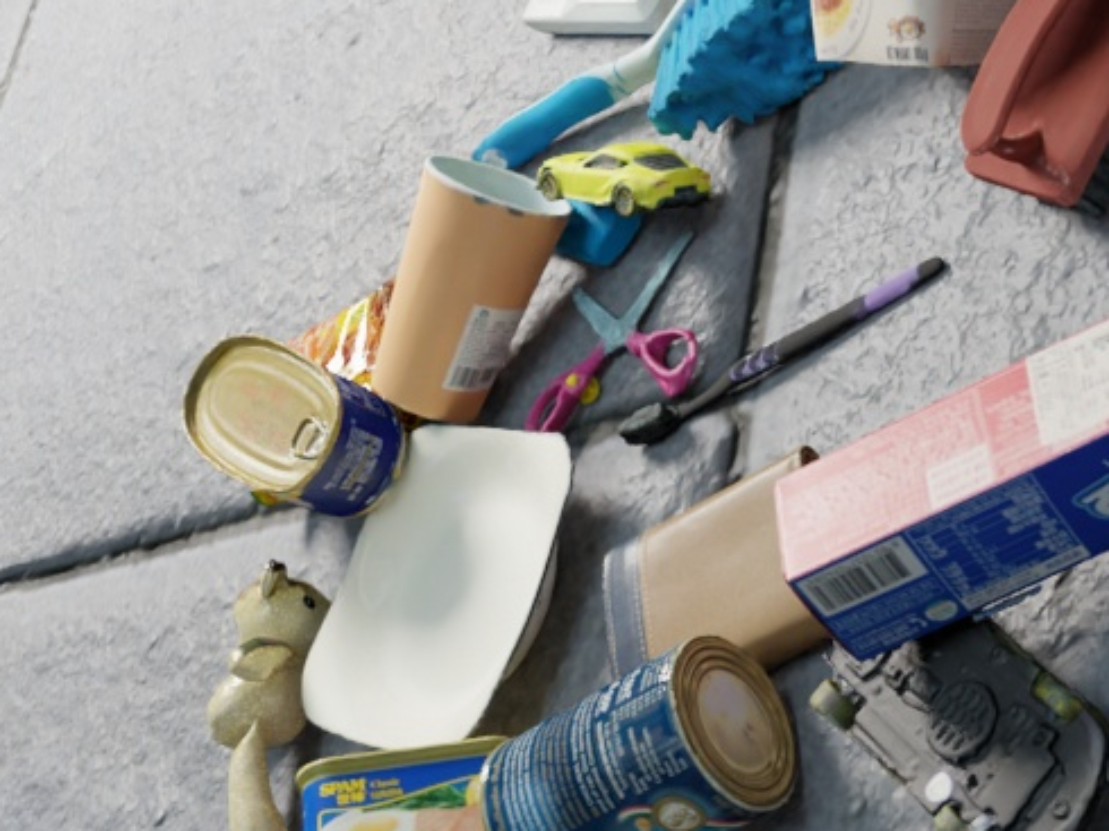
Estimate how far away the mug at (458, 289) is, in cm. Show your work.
Edge pixels: (498, 167), (424, 420)
Physical size ≈ 13.5 cm
Apparent size = sqrt((498 - 424)^2 + (420 - 167)^2) = 264 px
Focal length ≈ 2080 px
Depth = focal length * physical size / apparent size = 2080 * 13.5 / 264 = 106.4 cm
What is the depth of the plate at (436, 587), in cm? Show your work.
Edge pixels: (509, 429), (376, 749)
Physical size ≈ 16.8 cm
Apparent size = sqrt((509 - 376)^2 + (749 - 429)^2) = 347 px
Depth = focal length * physical size / apparent size = 2080 * 16.8 / 347 = 100.7 cm
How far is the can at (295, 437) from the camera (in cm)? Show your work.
Edge pixels: (188, 382), (391, 485)
Physical size ≈ 11.9 cm
Apparent size = sqrt((391 - 188)^2 + (485 - 382)^2) = 228 px
Depth = focal length * physical size / apparent size = 2080 * 11.9 / 228 = 108.6 cm
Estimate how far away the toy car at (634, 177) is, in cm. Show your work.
Edge pixels: (546, 195), (699, 165)
Physical size ≈ 7.7 cm
Apparent size = sqrt((699 - 546)^2 + (195 - 165)^2) = 156 px
Depth = focal length * physical size / apparent size = 2080 * 7.7 / 156 = 102.7 cm
